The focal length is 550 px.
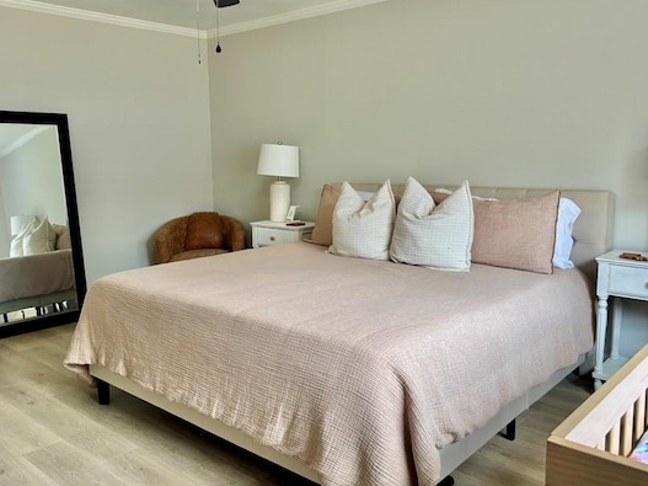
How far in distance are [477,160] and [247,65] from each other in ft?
7.79

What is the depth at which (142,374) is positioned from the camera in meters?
2.54

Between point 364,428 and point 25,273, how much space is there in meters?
3.40

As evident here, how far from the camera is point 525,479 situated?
7.57ft

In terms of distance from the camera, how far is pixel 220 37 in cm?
508

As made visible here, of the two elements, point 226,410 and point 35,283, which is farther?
point 35,283

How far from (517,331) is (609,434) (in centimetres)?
109

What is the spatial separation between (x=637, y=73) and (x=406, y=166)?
1526 millimetres

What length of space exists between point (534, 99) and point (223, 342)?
242 centimetres

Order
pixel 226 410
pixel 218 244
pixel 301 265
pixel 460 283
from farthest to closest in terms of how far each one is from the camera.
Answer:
pixel 218 244
pixel 301 265
pixel 460 283
pixel 226 410

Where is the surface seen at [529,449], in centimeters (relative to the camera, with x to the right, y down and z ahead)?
(92, 92, 254)

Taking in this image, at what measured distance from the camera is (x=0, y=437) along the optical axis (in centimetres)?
261

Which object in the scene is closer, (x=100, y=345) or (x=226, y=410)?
(x=226, y=410)

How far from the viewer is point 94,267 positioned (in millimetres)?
4685

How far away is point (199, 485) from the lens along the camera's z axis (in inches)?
88.7

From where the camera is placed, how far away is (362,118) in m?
4.22

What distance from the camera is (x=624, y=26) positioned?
303cm

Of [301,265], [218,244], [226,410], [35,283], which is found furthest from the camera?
[218,244]

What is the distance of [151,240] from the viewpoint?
200 inches

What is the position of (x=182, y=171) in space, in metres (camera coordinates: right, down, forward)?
(-1.36, -0.68, 5.22)

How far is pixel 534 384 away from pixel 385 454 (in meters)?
0.98

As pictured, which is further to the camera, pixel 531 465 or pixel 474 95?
pixel 474 95

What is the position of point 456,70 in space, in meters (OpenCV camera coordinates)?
(0.88, -1.15, 3.68)
